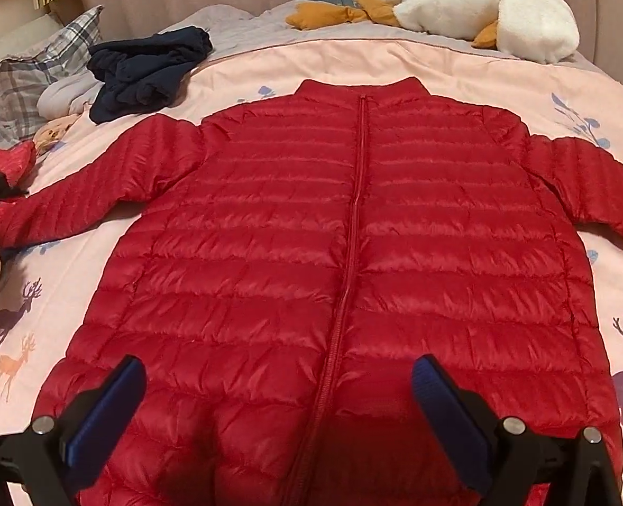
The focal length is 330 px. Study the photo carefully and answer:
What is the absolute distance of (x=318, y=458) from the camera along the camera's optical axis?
0.121m

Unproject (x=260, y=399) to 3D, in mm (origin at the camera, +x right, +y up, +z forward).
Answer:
(-23, -71, 145)

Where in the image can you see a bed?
[595,299]

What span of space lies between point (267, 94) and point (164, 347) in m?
0.488

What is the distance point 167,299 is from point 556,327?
0.263 metres

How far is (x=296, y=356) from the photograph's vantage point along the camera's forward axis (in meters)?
0.163

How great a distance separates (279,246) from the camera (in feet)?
0.758

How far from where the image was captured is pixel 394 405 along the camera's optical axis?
0.138m

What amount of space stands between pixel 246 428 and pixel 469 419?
10.3 cm

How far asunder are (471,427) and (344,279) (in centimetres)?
14.0

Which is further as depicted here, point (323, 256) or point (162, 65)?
point (162, 65)

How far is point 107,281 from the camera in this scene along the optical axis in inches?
9.13

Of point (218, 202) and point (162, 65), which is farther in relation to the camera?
point (162, 65)

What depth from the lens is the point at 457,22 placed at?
1.727 ft

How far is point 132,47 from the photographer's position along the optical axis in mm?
536

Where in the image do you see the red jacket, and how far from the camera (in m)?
(347, 299), 0.192 m

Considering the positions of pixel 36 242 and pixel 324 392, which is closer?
pixel 324 392

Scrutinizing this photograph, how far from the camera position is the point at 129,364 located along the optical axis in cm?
8.7

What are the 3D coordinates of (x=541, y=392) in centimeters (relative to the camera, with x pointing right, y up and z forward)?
(13.0, -7.4, 13.5)
